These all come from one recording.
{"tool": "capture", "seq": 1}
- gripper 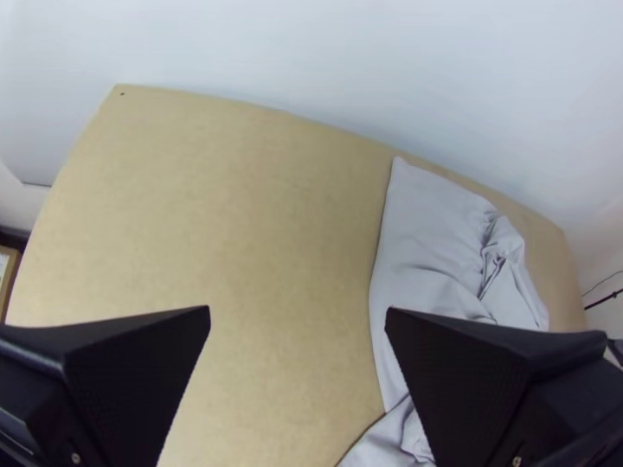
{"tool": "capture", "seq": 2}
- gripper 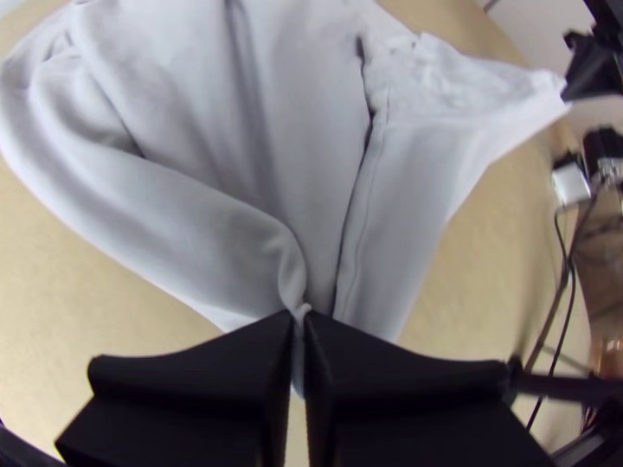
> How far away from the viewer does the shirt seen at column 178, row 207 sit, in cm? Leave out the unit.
13.8
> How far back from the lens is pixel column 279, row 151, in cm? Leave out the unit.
17.0
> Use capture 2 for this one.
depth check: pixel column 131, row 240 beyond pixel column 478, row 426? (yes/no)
Yes.
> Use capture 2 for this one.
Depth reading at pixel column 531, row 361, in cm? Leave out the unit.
27.4
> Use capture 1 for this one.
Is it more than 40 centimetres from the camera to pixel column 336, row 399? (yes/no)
No.
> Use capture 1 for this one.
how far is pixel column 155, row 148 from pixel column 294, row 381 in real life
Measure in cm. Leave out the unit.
32.3
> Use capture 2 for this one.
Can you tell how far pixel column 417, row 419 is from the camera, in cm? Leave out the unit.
3.8
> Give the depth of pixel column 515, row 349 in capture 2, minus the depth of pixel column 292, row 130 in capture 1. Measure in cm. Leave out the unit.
-17.0
